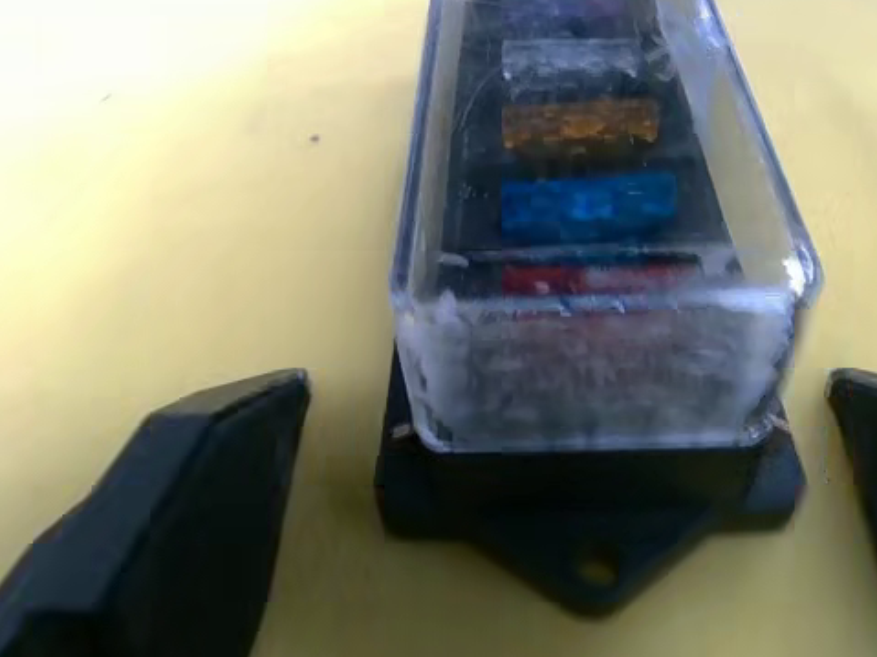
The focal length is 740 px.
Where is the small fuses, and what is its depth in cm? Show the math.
Location: (581, 202)
Opposite edges: (501, 214), (675, 203)
Size in the image = √((675 − 501)² + (214 − 203)²) = 174 px
Real size ≈ 1.9 cm
Distance = focal length × real size / size in the image = 740 × 1.9 / 174 = 8.1 cm
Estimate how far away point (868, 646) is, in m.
0.082
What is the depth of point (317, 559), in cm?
9.0
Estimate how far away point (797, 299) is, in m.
0.066
